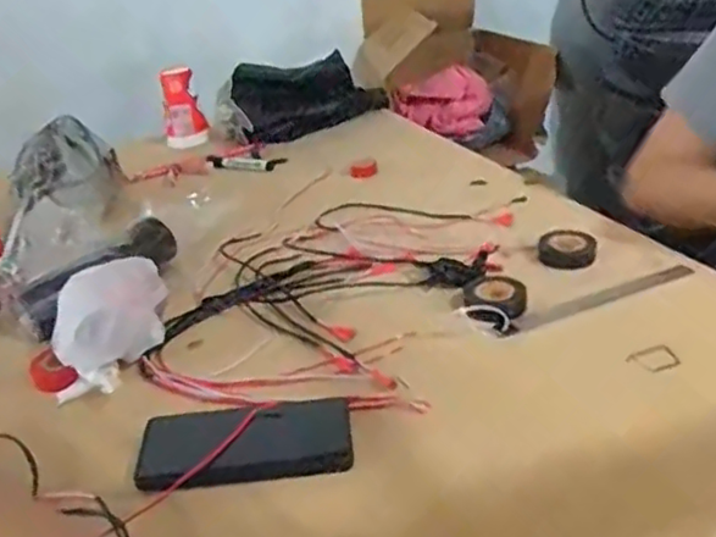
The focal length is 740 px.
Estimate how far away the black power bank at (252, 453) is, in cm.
58.1
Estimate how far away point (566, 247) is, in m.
0.77
